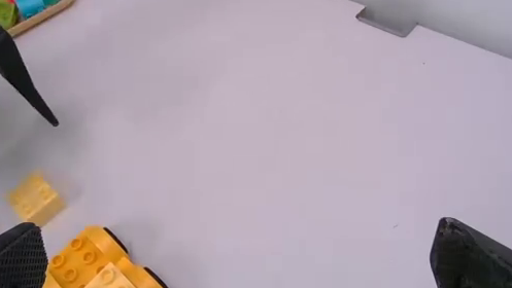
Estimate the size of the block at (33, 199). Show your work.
True size ≈ 4.0 cm
Opposite edges: (19, 184), (51, 218)
Size in pixels = √((51 − 19)² + (218 − 184)²) = 47 px
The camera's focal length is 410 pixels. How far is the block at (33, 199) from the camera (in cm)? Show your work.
Depth = focal length × true size ÷ size in pixels = 410 × 4.0 ÷ 47 = 34.9 cm
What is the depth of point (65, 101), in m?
0.43
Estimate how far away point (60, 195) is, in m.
0.35
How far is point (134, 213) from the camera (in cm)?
33.3
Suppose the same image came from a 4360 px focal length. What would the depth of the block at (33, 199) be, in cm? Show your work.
Depth = focal length × true size ÷ size in pixels = 4360 × 4.0 ÷ 47 = 371.1 cm
